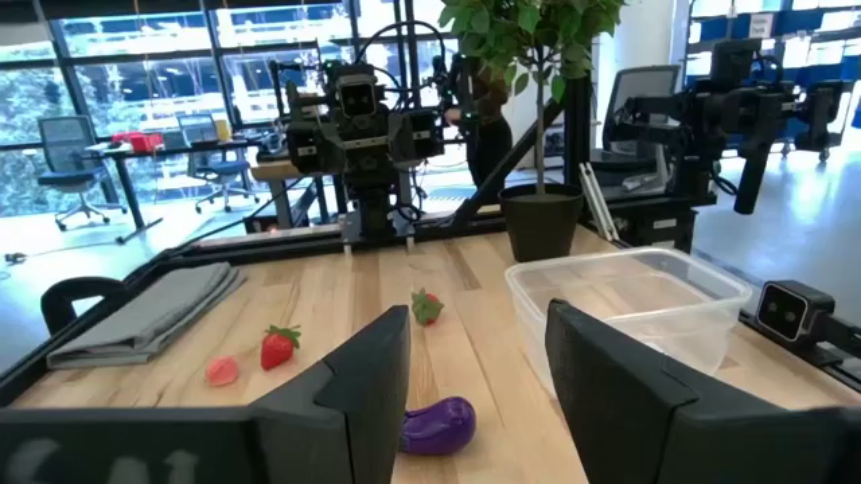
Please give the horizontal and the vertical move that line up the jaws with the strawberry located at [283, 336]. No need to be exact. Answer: You'd go 16 cm to the left and 18 cm down.
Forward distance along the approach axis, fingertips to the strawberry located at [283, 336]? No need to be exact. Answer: It's 29 cm.
